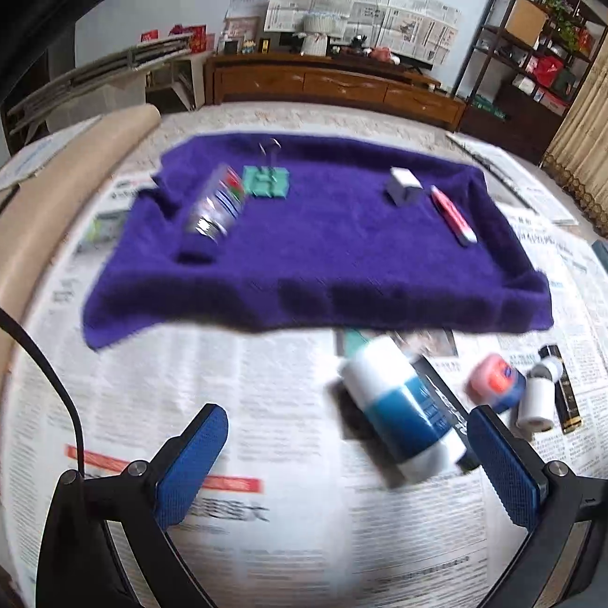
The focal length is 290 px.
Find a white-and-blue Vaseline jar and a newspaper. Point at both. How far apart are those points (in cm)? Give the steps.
White-and-blue Vaseline jar: at (379, 376), depth ≈ 13.6 cm
Newspaper: at (304, 514), depth ≈ 12.4 cm
Offset across the image ≈ 8.2 cm
Depth offset = 13.6 − 12.4 = 1.2 cm
Straight-line distance = √(offset across the image² + depth offset²) = √(8.2² + 1.2²) = 8.3 cm
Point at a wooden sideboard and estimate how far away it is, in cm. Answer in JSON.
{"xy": [358, 83], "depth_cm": 140.3}
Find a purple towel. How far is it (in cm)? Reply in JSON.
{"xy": [332, 254], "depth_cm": 21.2}
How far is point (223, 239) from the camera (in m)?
0.192
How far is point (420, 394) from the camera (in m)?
0.134
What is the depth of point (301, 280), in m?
0.155
